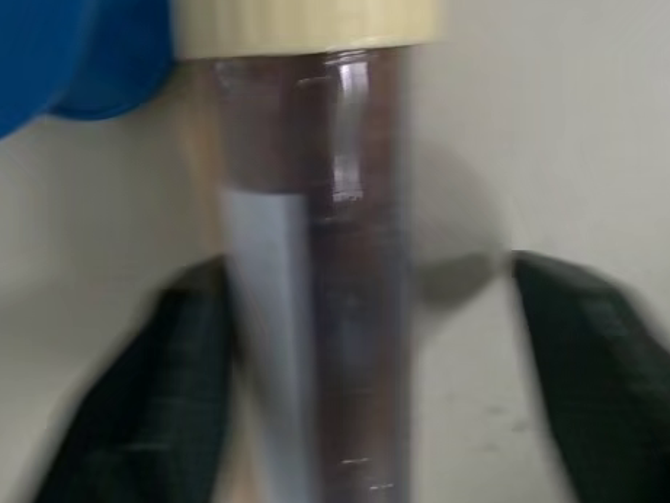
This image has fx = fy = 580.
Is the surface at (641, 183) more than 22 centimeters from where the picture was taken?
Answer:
No.
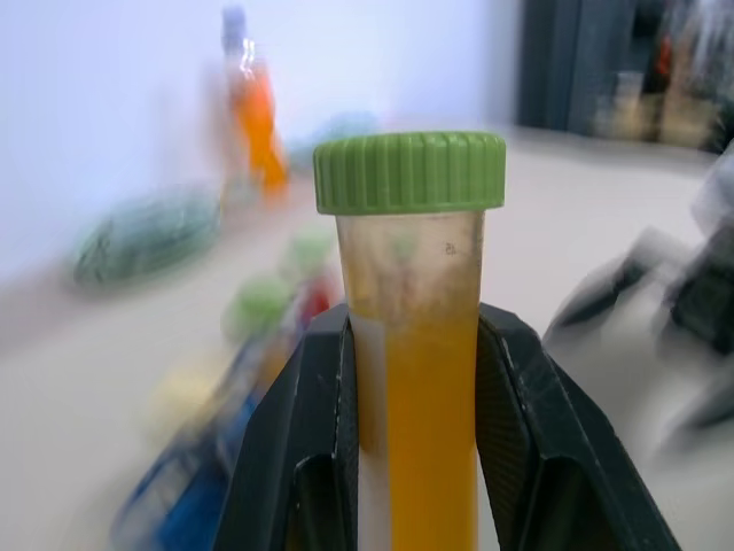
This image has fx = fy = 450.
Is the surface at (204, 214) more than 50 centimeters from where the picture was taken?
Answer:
Yes.
